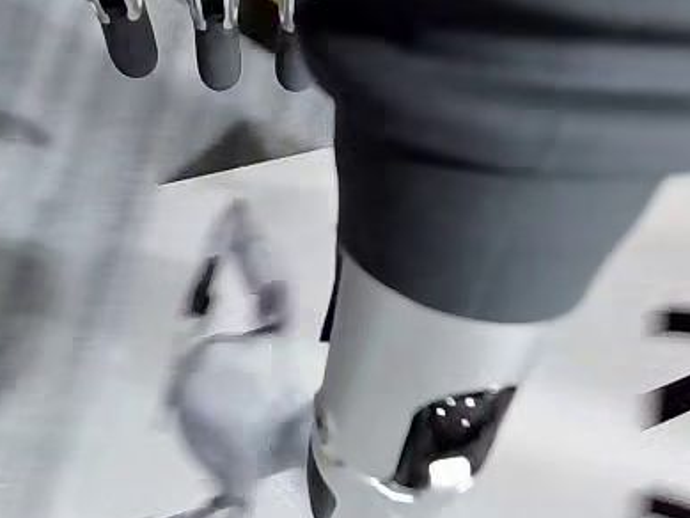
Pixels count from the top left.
Is the surface at (73, 400) less than 40 inches away from where the picture was taken? Answer yes or no.

yes

How far away does the surface at (0, 11) sit from the point where this was shot?

19.6 inches

Work out whether the surface at (499, 396) or the surface at (293, 316) is the more distant one.

the surface at (293, 316)

How much farther than the surface at (682, 153) is the surface at (62, 408) from the camera?

19.0 inches

Now find how far the surface at (682, 153) is from the surface at (141, 277).

23.7 inches

Compute the depth of the surface at (141, 277) in camera coordinates.

23.4 inches

